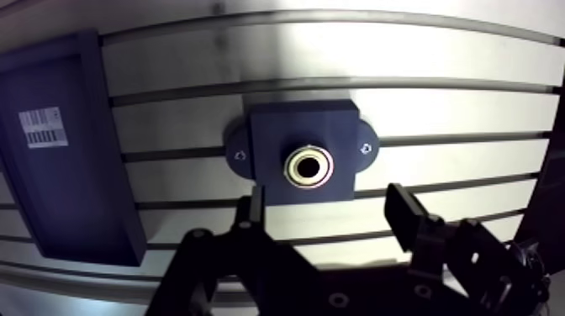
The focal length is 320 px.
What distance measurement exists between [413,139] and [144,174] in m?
0.231

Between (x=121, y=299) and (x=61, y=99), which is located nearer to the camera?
(x=61, y=99)

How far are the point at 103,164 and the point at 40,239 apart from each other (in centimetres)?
13.0

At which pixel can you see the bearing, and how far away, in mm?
(291,167), 223 mm

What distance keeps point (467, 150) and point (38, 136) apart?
38.9 cm

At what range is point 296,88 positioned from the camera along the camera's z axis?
232 millimetres

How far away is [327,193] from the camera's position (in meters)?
0.243

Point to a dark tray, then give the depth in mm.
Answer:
[59, 194], 262 mm

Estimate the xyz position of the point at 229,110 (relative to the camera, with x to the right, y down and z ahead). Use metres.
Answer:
(-0.030, -0.038, 0.237)

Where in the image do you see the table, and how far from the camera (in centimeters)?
(455, 110), 23.8 centimeters

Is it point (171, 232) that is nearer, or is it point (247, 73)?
point (247, 73)

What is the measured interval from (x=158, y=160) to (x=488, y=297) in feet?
0.801

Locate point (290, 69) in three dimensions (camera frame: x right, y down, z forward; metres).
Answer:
(0.014, -0.065, 0.222)

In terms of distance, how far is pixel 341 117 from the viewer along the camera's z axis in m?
0.215

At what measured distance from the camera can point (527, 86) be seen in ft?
0.755

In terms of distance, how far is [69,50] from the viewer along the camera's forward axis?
7.07 inches

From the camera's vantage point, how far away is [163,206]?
0.282 m

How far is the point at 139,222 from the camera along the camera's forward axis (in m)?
0.281

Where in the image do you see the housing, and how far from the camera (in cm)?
(303, 126), 21.7 cm

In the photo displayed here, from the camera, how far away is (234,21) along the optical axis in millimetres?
210

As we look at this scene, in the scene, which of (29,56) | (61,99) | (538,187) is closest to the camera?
(29,56)
